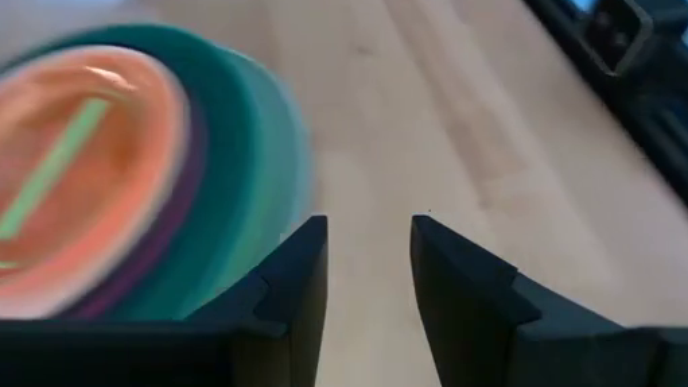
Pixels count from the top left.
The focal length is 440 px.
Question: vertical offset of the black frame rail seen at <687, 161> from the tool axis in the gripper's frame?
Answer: The up/down move of the end effector in its own frame that lines it up with the black frame rail seen at <687, 161> is 0.025 metres down.

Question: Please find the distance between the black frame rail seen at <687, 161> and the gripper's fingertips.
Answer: About 0.219 metres from the black frame rail seen at <687, 161>.

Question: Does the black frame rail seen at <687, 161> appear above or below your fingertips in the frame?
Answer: The black frame rail seen at <687, 161> appears above the fingertips in the frame.

